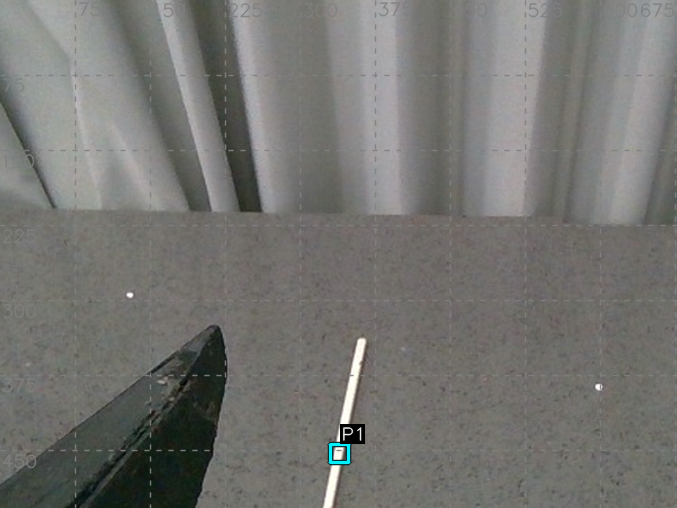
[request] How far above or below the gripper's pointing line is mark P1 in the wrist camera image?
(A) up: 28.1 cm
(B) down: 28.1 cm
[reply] (B) down: 28.1 cm
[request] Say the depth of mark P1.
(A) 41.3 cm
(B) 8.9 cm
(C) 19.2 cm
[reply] (A) 41.3 cm
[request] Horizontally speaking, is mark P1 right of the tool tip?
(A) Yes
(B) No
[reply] (B) No
